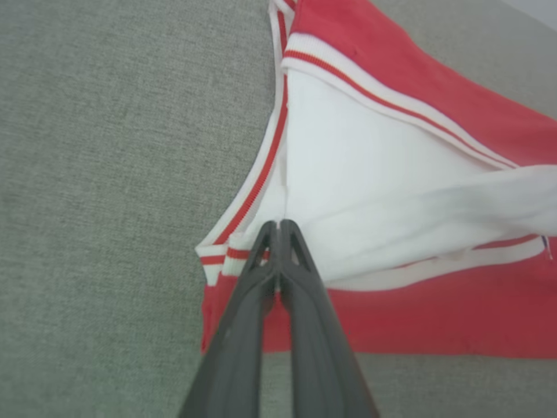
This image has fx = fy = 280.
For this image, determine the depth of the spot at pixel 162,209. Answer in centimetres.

11.9

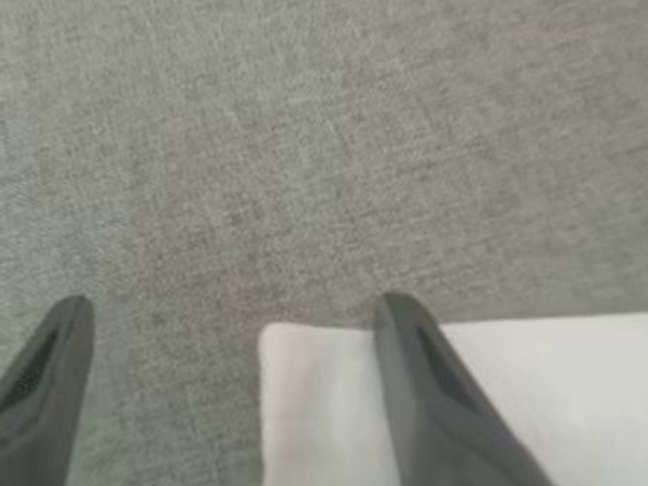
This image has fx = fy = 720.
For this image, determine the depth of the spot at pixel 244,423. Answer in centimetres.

10.3

